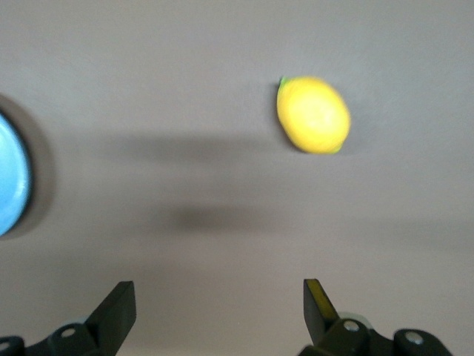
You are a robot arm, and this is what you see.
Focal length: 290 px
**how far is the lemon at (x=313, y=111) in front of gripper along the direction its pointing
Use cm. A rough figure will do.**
11 cm

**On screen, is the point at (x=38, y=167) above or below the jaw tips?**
Above

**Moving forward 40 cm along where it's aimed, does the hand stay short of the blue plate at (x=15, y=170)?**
No

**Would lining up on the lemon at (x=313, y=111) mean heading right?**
Yes

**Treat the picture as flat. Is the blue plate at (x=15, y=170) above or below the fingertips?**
Above

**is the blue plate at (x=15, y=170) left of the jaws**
Yes

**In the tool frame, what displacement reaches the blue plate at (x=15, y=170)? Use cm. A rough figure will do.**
26 cm left, 5 cm up, 19 cm forward

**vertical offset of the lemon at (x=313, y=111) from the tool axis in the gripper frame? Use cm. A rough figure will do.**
11 cm up

